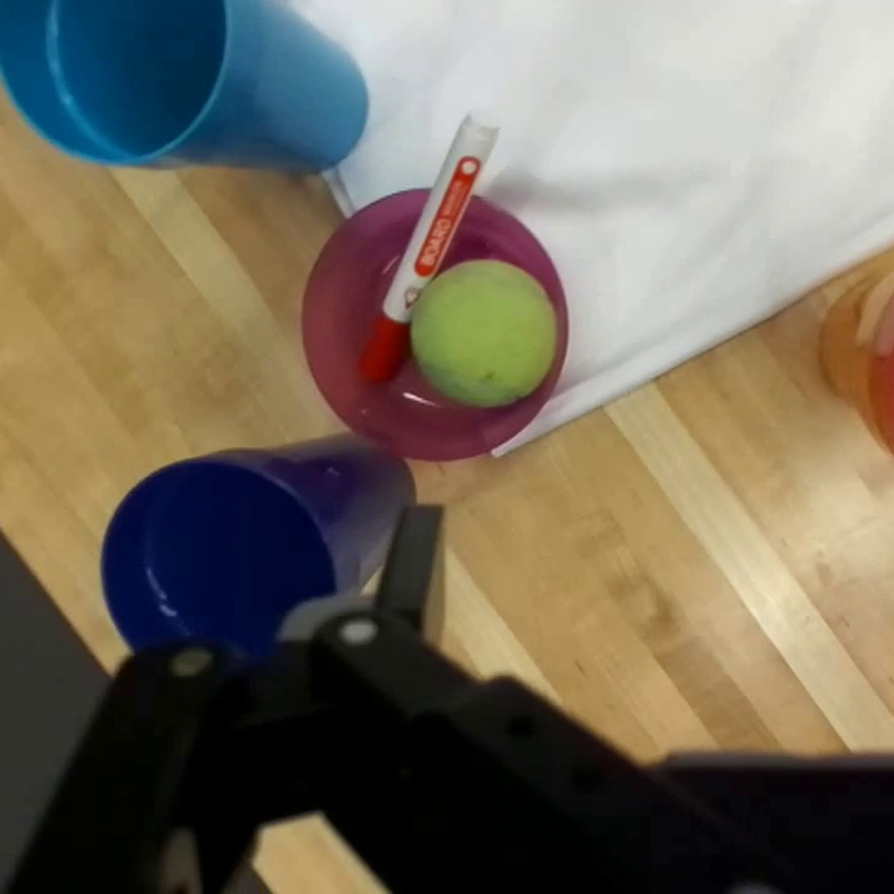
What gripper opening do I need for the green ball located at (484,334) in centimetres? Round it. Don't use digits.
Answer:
six centimetres
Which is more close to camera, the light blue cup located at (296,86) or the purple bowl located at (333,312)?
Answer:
the light blue cup
